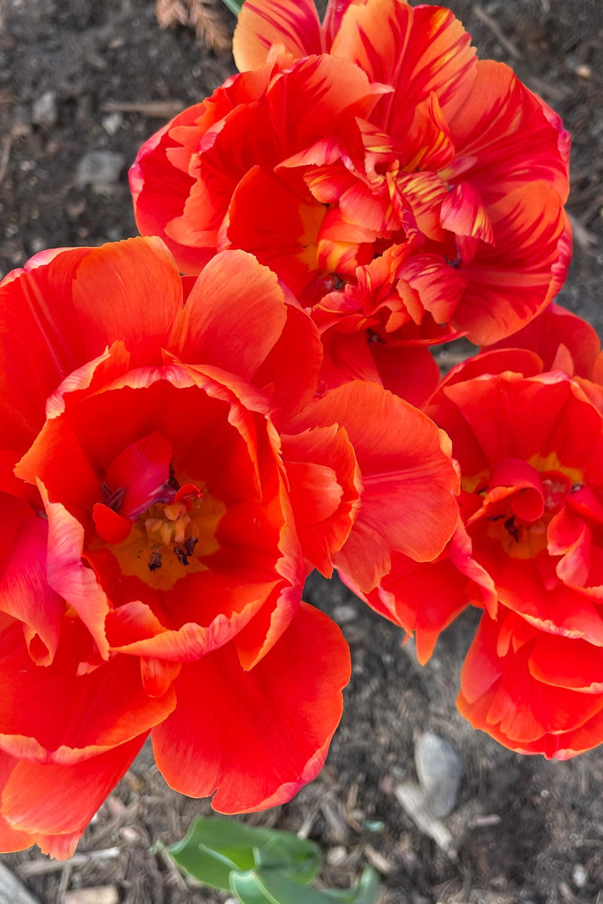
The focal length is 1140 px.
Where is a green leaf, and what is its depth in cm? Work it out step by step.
Pixel: (241, 851)
Edge pixels: (169, 850), (319, 855)
Size in the image = sqrt((319 - 169)^2 + (855 - 850)^2) = 150 px
True size: about 5.1 cm
Distance = focal length * true size / size in the image = 1140 * 5.1 / 150 = 38.8 cm
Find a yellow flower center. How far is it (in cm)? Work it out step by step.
Pixel: (171, 541)
Edge pixels: (122, 572), (225, 505)
Size in the image = sqrt((225 - 122)^2 + (572 - 505)^2) = 123 px
True size: about 3.4 cm
Distance = focal length * true size / size in the image = 1140 * 3.4 / 123 = 31.5 cm
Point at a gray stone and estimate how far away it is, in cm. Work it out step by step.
Pixel: (439, 773)
Edge pixels: (430, 731), (445, 815)
Size in the image = sqrt((445 - 430)^2 + (815 - 731)^2) = 85 px
True size: about 3.5 cm
Distance = focal length * true size / size in the image = 1140 * 3.5 / 85 = 46.9 cm
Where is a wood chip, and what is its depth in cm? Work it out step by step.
Pixel: (62, 864)
Edge pixels: (18, 871), (120, 850)
Size in the image = sqrt((120 - 18)^2 + (871 - 850)^2) = 104 px
True size: about 4.3 cm
Distance = focal length * true size / size in the image = 1140 * 4.3 / 104 = 47.1 cm
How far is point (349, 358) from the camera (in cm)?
34.6
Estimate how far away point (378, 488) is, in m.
0.302
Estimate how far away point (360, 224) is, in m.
0.333
